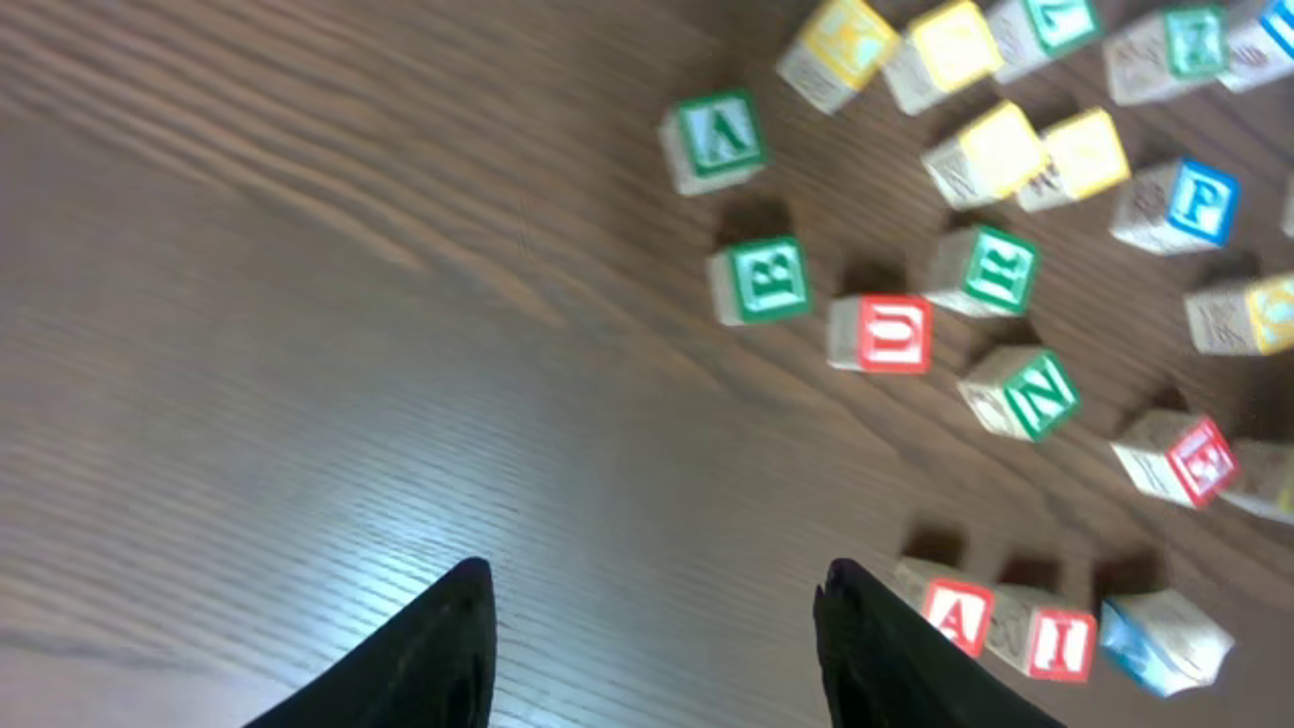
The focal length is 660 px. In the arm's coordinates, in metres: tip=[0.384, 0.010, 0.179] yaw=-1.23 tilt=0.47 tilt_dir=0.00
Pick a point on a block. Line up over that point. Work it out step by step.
Block: pixel (1018, 387)
Where the gripper would land: (574, 438)
Gap right in the image: about 0.183 m
Gap up in the image: about 0.025 m
Image right, in the arm's axes = (cos(yaw), sin(yaw)) = (cos(-1.23), sin(-1.23)) = (0.334, -0.942)
Image up, in the arm's axes = (-sin(yaw), cos(yaw)) = (0.942, 0.334)
Move = gap right * image right + gap up * image up = 0.183 * (0.334, -0.942) + 0.025 * (0.942, 0.334) = (0.085, -0.164) m
Target = tip + move = (0.384, 0.010) + (0.085, -0.164) = (0.469, -0.154) m
Distance to move = sqrt(0.085^2 + (-0.164)^2) = 0.185 m
Lined up already (within 0.02 m)? 0.185 >= 0.02, so no
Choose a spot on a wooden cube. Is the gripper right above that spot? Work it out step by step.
Wooden cube: pixel (1175, 453)
Where the gripper would land: (574, 438)
Gap right in the image: about 0.262 m
Gap up in the image: about -0.004 m
Image right, in the arm's axes = (cos(yaw), sin(yaw)) = (cos(-1.23), sin(-1.23)) = (0.334, -0.942)
Image up, in the arm's axes = (-sin(yaw), cos(yaw)) = (0.942, 0.334)
Move = gap right * image right + gap up * image up = 0.262 * (0.334, -0.942) + (-0.004) * (0.942, 0.334) = (0.084, -0.248) m
Target = tip + move = (0.384, 0.010) + (0.084, -0.248) = (0.468, -0.238) m
Distance to move = sqrt(0.084^2 + (-0.248)^2) = 0.262 m
Lined up (within 0.02 m)? 0.262 >= 0.02, so no
